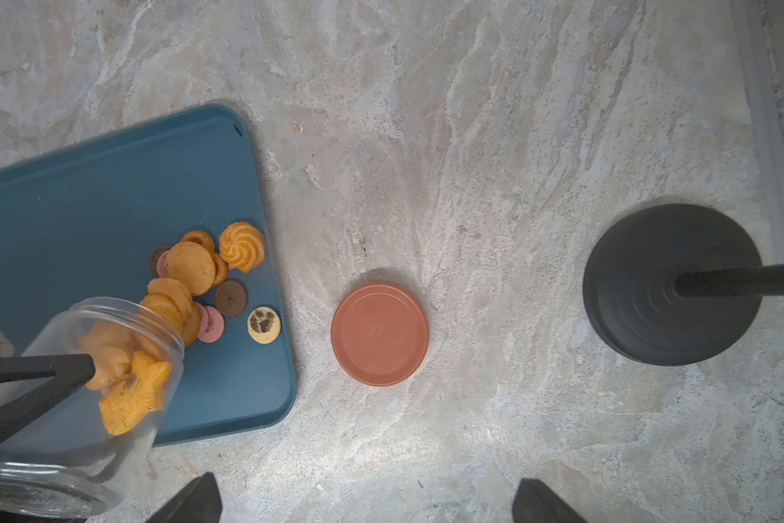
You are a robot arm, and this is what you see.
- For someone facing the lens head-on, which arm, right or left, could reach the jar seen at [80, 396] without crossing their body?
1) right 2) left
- 1)
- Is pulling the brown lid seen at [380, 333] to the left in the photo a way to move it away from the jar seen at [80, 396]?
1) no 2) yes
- 1)
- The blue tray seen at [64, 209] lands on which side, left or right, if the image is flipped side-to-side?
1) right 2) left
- 1)
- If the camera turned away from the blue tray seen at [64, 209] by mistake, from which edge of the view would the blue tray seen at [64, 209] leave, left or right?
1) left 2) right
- 1)
